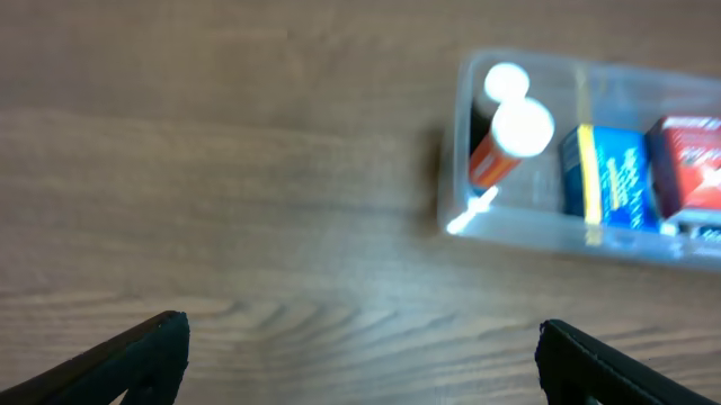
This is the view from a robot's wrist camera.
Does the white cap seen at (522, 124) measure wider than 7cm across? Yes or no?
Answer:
no
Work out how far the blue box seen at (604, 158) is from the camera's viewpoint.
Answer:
~32.3cm
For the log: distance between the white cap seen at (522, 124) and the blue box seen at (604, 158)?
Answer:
~16.9cm
